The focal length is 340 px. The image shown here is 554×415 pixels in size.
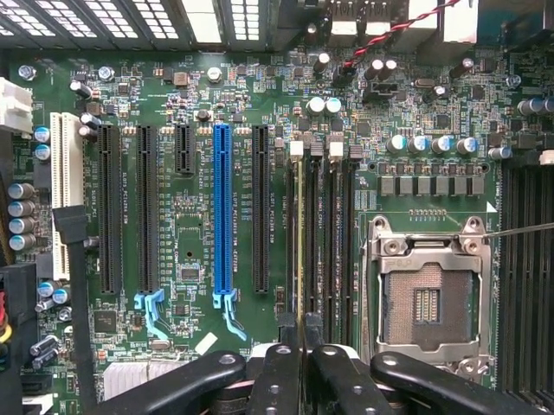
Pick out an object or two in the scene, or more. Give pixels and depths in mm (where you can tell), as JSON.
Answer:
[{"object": "motherboard", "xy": [216, 113], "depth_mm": 189}, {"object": "ram", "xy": [301, 250]}, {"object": "cpu socket", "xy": [426, 297], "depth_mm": 195}]

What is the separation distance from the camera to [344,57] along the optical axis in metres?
0.190

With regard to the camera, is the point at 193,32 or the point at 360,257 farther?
the point at 360,257

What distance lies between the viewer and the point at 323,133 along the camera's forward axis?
0.192m

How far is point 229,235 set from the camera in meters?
0.184

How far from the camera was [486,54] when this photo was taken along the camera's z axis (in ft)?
0.638

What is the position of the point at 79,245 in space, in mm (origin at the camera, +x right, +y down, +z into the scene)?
(-100, 17, 171)

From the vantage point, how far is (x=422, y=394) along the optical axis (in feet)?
0.292

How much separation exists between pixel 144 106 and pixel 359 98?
0.394 feet

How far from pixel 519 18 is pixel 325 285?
0.180 m

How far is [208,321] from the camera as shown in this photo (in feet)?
0.630

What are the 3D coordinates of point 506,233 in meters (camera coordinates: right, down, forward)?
(0.121, 0.011, 0.177)

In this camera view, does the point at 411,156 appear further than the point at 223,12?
Yes

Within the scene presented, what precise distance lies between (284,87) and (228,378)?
0.497 feet

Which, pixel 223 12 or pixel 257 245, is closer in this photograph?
pixel 223 12

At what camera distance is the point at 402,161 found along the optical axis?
194 mm

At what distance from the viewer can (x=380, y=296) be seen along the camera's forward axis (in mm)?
191

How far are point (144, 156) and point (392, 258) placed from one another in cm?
14.6
